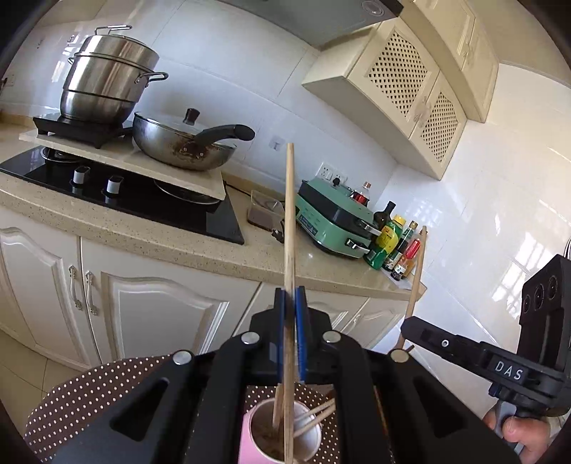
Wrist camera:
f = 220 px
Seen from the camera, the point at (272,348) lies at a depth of 77 millimeters.
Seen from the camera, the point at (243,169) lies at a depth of 896 millimeters.
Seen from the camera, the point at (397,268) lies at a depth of 871 millimeters.
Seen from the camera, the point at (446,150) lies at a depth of 823 millimeters.
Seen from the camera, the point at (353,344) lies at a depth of 75 millimeters.
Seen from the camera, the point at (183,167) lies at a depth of 469 millimeters.
